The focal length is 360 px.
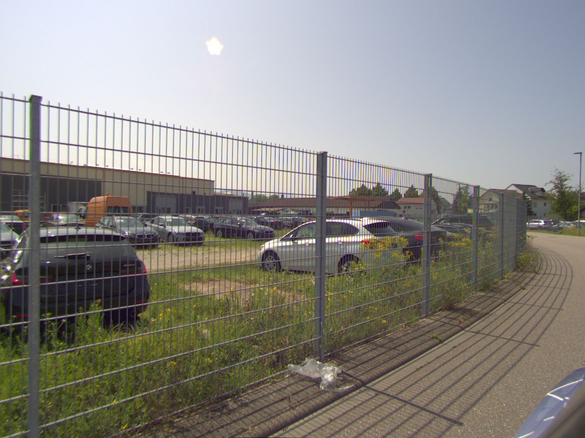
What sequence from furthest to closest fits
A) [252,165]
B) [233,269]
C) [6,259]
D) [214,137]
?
[233,269], [252,165], [214,137], [6,259]

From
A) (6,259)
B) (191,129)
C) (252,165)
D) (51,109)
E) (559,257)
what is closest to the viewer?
(6,259)

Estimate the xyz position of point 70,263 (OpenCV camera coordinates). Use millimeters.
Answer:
(-2645, 512, 4157)

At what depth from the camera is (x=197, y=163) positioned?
268 cm

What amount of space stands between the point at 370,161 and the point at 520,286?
19.9ft

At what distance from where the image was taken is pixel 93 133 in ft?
7.11

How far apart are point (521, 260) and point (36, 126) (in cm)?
1272

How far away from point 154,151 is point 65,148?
542 mm

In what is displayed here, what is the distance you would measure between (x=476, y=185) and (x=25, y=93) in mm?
7327

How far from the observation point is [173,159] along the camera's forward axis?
8.14 feet

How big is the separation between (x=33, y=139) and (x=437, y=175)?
5.30 m

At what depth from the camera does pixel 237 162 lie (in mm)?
2920

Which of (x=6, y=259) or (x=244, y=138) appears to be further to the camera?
(x=244, y=138)

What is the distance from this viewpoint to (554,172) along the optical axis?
76.9 metres

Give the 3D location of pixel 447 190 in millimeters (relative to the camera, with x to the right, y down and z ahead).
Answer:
(2481, -444, 6025)

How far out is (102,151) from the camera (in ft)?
7.21

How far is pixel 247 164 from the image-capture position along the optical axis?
3.00 meters

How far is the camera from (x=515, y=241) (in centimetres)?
1078

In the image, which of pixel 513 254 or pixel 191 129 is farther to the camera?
pixel 513 254

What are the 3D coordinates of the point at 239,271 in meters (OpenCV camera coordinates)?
(-1.51, 1.44, 10.18)

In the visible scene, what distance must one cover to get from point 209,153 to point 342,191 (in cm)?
169

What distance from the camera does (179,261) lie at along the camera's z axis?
13.2 meters

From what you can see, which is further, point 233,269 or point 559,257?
point 559,257
